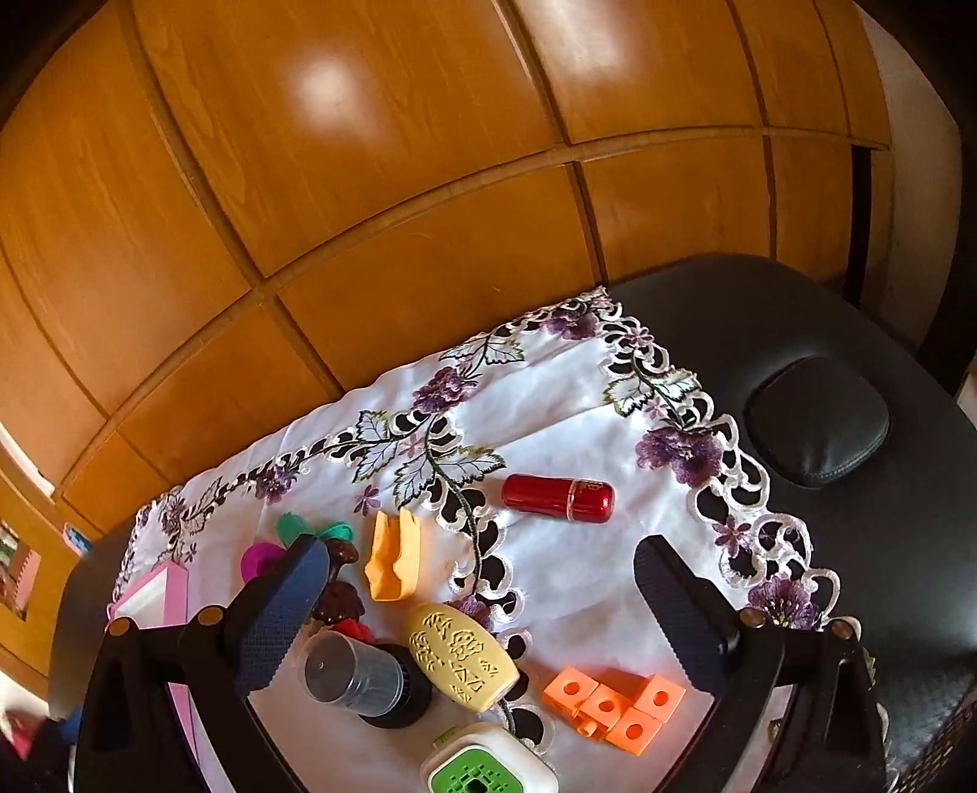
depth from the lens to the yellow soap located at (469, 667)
16.3 centimeters
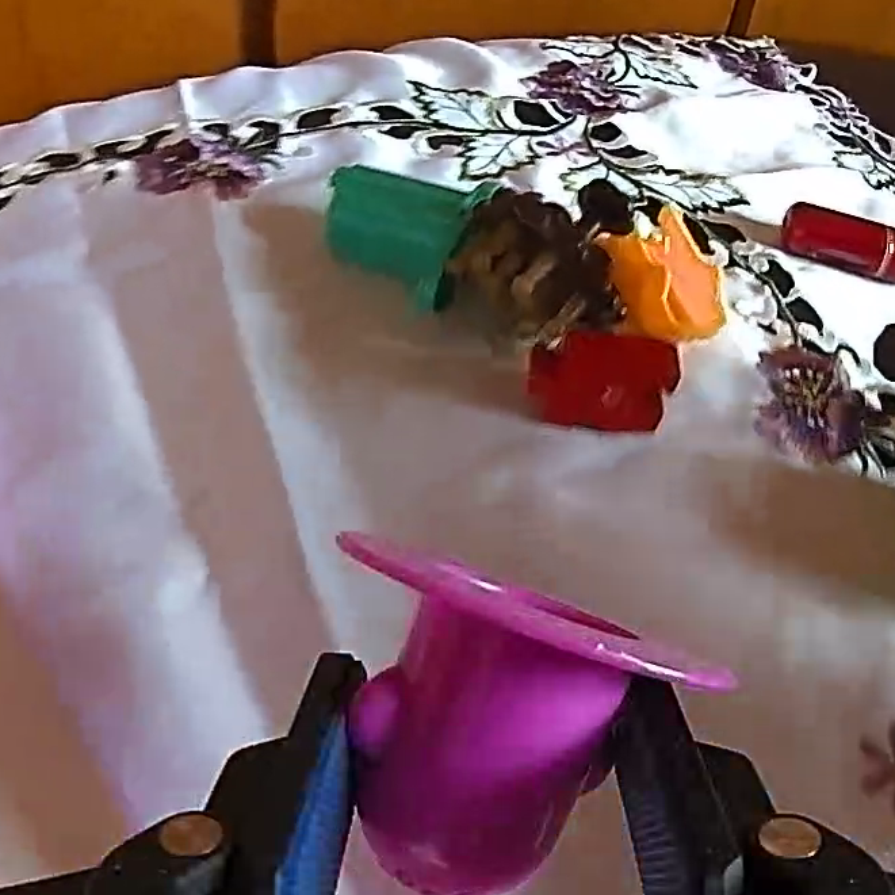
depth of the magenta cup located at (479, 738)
9.4 centimeters
